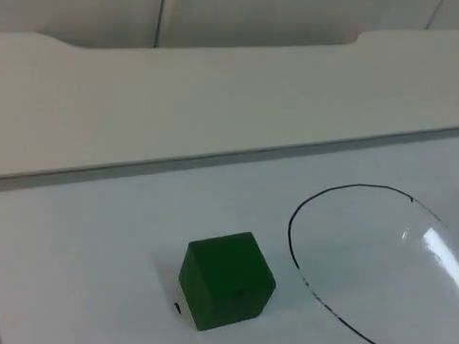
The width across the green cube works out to 0.067 metres.
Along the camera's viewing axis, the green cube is 0.399 metres out.
